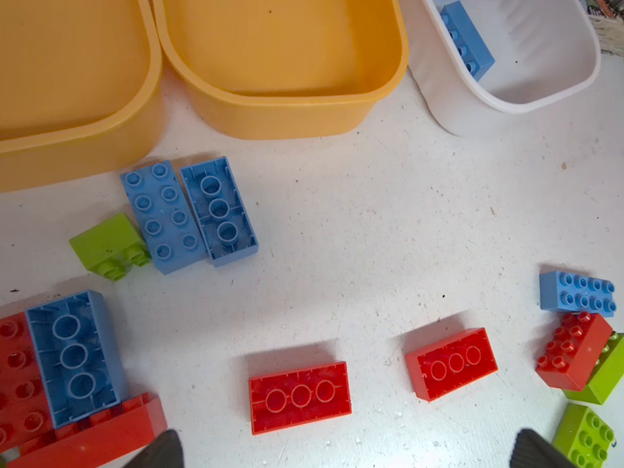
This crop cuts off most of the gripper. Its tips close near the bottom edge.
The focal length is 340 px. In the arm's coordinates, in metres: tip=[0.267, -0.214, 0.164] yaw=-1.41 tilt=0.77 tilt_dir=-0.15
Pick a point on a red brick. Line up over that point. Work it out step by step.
Red brick: at (300, 396)
Going straight down, the gripper lands at: (283, 399)
Gap right in the picture ≈ 0.011 m
Gap up in the picture ≈ 0.001 m
Picture right, in the arm's axes = (cos(yaw), sin(yaw)) = (cos(-1.41), sin(-1.41)) = (0.160, -0.987)
Picture up, in the arm's axes = (-sin(yaw), cos(yaw)) = (0.987, 0.160)
Move = gap right * picture right + gap up * picture up = 0.011 * (0.160, -0.987) + 0.001 * (0.987, 0.160) = (0.003, -0.011) m
Target = tip + move = (0.267, -0.214) + (0.003, -0.011) = (0.270, -0.225) m
Distance to move = sqrt(0.003^2 + (-0.011)^2) = 0.011 m
Already lined up (within 0.02 m)? 0.011 < 0.02, so yes
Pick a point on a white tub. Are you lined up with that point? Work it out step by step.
White tub: at (516, 106)
Going straight down, the gripper lands at: (283, 399)
Gap right in the picture ≈ 0.163 m
Gap up in the picture ≈ 0.197 m
Picture right, in the arm's axes = (cos(yaw), sin(yaw)) = (cos(-1.41), sin(-1.41)) = (0.160, -0.987)
Picture up, in the arm's axes = (-sin(yaw), cos(yaw)) = (0.987, 0.160)
Move = gap right * picture right + gap up * picture up = 0.163 * (0.160, -0.987) + 0.197 * (0.987, 0.160) = (0.221, -0.129) m
Target = tip + move = (0.267, -0.214) + (0.221, -0.129) = (0.488, -0.343) m
Distance to move = sqrt(0.221^2 + (-0.129)^2) = 0.256 m
Lined up (within 0.02 m)? 0.256 >= 0.02, so no
